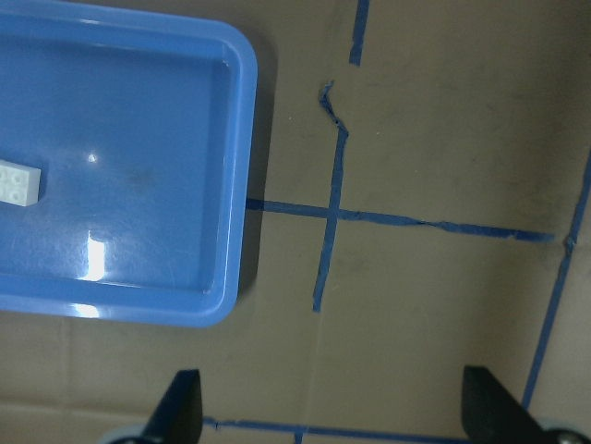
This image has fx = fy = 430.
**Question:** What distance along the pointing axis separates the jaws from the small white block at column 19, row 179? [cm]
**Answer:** 22.2 centimetres

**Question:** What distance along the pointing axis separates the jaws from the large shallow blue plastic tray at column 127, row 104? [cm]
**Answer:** 23.5 centimetres

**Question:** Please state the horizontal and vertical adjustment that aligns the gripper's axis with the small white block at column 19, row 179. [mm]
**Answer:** left: 255 millimetres, then up: 70 millimetres

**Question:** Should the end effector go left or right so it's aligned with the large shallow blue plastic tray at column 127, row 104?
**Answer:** left

